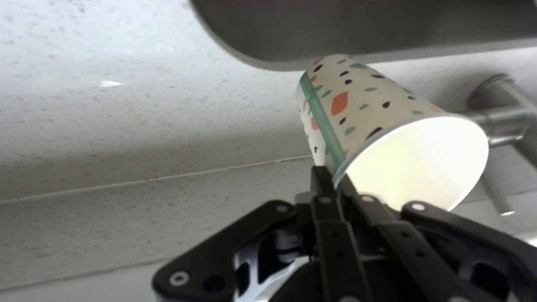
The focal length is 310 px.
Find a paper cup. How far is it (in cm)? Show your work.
Pixel: (407, 148)
Edges: (296, 97), (471, 189)
Size in the image = sqrt((471 - 296)**2 + (189 - 97)**2) = 198 px
Physical size ~ 12.0 cm
Depth = focal length * physical size / size in the image = 310 * 12.0 / 198 = 18.8 cm
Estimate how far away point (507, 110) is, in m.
0.327
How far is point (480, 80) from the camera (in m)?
0.365
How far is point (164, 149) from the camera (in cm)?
33.4
